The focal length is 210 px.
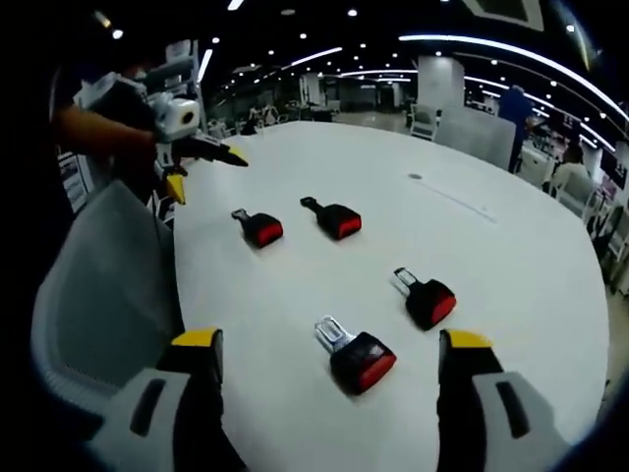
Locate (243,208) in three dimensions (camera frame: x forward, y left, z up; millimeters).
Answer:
(431, 173, 72)

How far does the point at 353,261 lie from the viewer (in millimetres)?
289

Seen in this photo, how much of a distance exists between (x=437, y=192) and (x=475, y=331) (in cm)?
36.6

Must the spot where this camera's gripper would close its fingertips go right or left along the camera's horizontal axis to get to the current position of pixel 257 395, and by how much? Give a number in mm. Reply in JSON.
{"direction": "left", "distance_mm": 66}

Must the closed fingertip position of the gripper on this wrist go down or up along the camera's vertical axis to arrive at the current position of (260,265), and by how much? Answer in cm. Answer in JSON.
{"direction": "up", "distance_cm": 2.7}

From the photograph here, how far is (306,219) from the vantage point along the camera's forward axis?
37.8 centimetres

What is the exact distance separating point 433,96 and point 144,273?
20.510 feet

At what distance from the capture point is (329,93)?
17.432ft

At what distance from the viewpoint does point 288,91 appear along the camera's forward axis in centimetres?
519.4

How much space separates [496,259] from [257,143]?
1159 mm

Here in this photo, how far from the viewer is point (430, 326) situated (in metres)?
0.193

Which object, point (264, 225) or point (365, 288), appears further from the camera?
point (264, 225)

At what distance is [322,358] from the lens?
185mm

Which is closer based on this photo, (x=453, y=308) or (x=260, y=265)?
(x=453, y=308)

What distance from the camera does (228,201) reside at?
0.469m

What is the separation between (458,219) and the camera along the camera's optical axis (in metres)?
0.354

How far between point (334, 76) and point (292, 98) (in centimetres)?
153.9

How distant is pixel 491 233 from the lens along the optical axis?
0.313 meters

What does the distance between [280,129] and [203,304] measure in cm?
146.3

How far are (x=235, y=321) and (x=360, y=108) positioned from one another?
22.421 ft

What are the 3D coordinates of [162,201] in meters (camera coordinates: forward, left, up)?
(0.777, 0.772, 0.196)

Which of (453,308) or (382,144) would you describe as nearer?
(453,308)

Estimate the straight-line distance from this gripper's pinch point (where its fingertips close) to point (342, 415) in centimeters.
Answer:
9.5

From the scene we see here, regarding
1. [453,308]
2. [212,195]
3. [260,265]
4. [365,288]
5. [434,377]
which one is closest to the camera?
[434,377]

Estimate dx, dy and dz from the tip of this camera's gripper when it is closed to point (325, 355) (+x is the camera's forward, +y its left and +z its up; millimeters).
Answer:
(62, 0, -53)

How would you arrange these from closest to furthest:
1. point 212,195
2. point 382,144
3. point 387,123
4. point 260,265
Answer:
1. point 260,265
2. point 212,195
3. point 382,144
4. point 387,123

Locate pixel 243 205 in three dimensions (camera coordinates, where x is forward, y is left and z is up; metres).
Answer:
(0.444, 0.179, 0.083)
